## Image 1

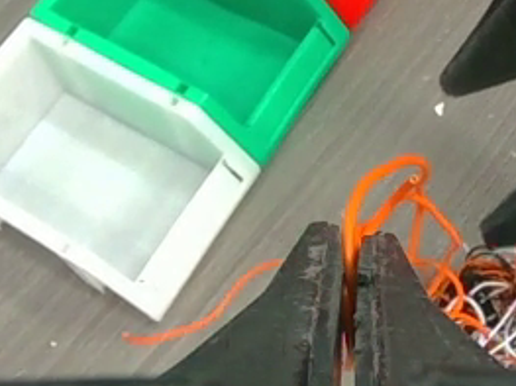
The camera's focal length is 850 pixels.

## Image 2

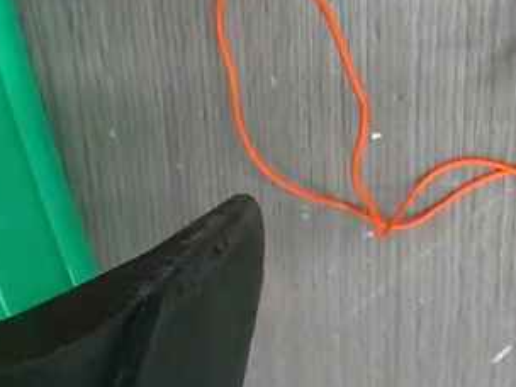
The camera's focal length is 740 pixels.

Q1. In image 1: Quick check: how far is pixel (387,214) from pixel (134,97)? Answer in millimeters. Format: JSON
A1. {"result_mm": 186}

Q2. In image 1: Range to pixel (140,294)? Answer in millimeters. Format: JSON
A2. {"result_mm": 532}

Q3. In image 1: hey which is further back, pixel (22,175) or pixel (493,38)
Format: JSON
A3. {"result": "pixel (22,175)"}

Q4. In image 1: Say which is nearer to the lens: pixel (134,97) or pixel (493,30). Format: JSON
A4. {"result": "pixel (493,30)"}

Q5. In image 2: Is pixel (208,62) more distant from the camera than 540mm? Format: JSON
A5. {"result": false}

